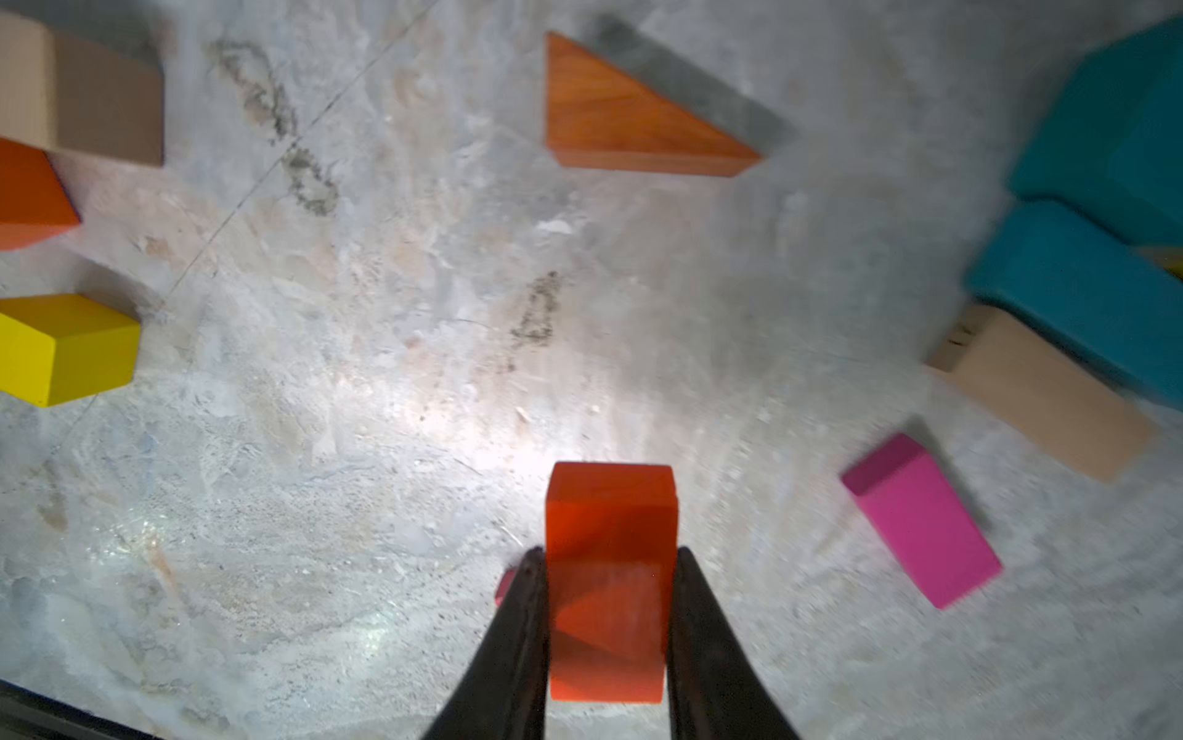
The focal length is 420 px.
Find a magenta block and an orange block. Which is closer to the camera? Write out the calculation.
Magenta block: at (906, 497), depth: about 15.5 cm
Orange block: at (610, 504), depth: about 7.8 cm
Comparison: 7.8 < 15.5
Closer to the camera: orange block
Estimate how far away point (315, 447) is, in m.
0.157
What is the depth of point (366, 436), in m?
0.157
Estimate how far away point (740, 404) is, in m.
0.157
